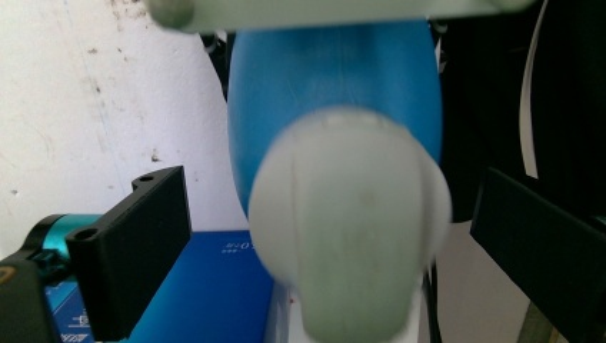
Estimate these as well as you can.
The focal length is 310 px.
Where along the depth axis is the point at (217, 145), counting from the camera, in m?

0.283

How far back from the lens is the point at (15, 180), in m?

0.305

Where along the depth axis is the point at (498, 202), counting from the camera, in m?

0.088

How far back from the lens is the point at (508, 89), in m?

0.346

Taking the point at (170, 176) as the closer one, how much farther is the point at (136, 90), in m?

0.181

